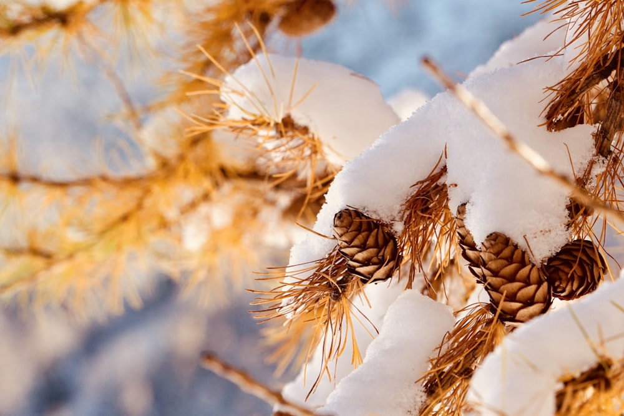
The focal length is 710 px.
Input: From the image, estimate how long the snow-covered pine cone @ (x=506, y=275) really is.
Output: Somewhere around 3.5 cm.
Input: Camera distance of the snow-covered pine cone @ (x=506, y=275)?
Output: About 18.7 cm from the camera.
